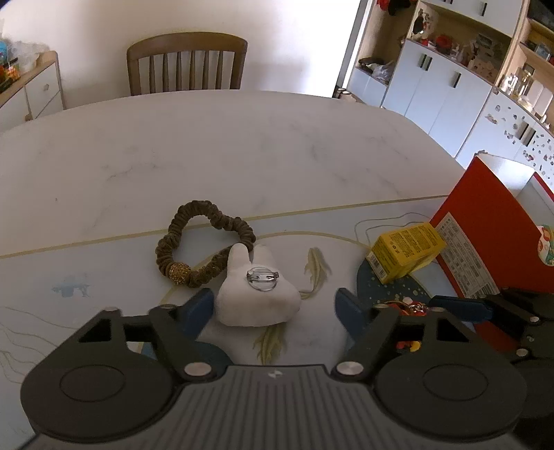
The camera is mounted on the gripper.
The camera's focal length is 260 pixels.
**For this image, determine the depth of the wooden chair.**
Approximately 71.9 cm

**Give the pixel coordinates of the brown hair scrunchie.**
x=200, y=248

